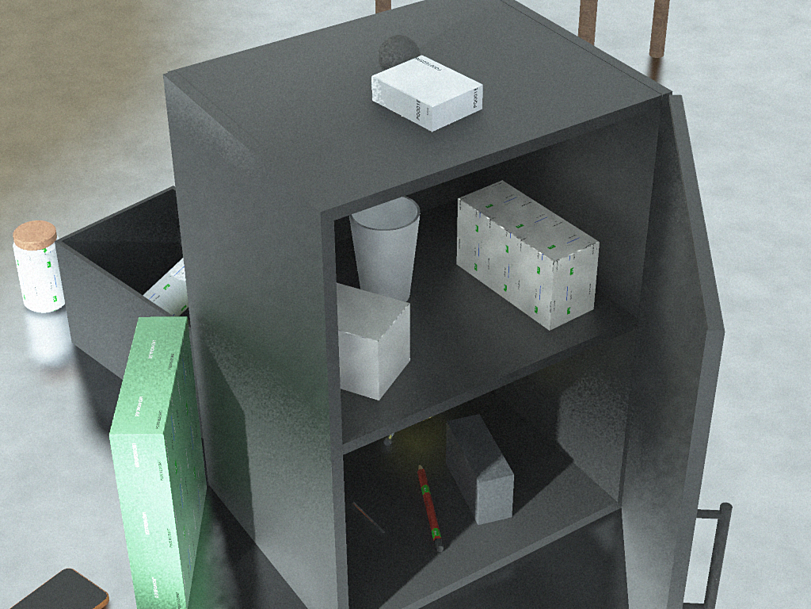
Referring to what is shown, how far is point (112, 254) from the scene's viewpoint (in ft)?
6.67

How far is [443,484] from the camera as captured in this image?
70.74 inches

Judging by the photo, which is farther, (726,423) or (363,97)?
(726,423)

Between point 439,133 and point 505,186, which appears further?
point 505,186

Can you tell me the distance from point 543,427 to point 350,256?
0.35 metres

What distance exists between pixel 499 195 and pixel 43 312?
2.584ft

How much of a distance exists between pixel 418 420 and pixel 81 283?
0.66 meters

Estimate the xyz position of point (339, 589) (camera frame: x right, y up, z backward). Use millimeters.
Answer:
(-70, -302, -1553)

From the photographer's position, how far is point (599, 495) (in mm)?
1781

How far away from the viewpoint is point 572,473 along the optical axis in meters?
1.81

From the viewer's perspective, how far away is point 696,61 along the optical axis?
2.76 meters

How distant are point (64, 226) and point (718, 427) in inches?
41.75

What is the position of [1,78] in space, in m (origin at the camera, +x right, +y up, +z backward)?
(-0.749, 0.419, -2.713)

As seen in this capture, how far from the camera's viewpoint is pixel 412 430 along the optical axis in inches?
73.98

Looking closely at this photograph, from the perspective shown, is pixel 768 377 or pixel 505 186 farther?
pixel 768 377

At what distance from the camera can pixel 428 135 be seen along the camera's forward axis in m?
1.39

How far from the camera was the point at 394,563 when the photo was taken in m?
1.69
